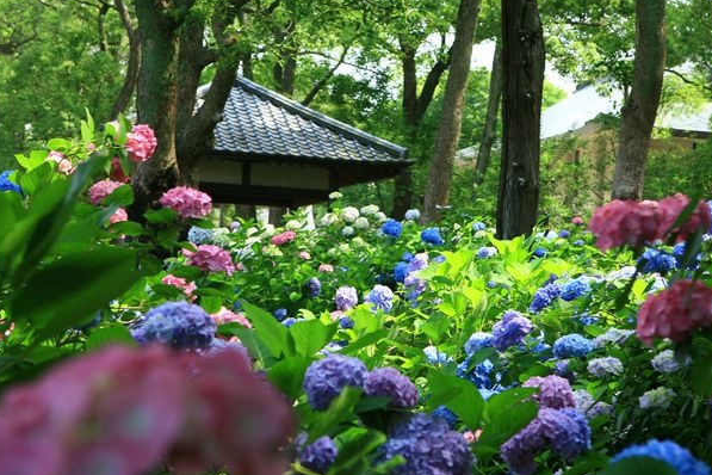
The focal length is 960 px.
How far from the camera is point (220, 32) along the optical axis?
1337 centimetres

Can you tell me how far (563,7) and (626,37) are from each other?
6.61 feet

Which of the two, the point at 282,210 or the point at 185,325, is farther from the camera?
the point at 282,210

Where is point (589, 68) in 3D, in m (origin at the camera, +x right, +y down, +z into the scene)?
(6.02, -4.34, 24.64)

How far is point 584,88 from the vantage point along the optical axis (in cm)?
4029

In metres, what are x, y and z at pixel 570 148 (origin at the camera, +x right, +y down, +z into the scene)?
(6.20, -2.57, 27.64)

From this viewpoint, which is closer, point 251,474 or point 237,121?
point 251,474

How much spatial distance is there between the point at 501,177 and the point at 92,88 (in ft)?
74.1

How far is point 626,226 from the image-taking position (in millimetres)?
1133

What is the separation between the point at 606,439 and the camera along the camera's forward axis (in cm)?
185

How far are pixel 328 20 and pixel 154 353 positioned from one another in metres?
12.0

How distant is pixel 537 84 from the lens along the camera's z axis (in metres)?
6.25

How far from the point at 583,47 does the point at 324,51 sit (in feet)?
24.3

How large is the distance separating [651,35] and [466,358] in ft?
23.6

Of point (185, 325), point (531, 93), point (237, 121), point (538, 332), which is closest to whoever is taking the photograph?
point (185, 325)

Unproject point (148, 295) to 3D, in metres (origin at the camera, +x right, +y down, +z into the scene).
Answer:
(-0.52, 0.14, 2.41)

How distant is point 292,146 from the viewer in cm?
1584

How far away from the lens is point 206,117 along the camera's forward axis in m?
13.0

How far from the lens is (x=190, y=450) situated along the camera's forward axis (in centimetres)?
36

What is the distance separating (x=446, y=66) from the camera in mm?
27074

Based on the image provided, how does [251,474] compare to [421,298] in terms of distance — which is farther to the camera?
[421,298]

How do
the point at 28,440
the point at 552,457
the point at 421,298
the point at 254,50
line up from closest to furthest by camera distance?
the point at 28,440
the point at 552,457
the point at 421,298
the point at 254,50

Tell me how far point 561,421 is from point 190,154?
1214 centimetres
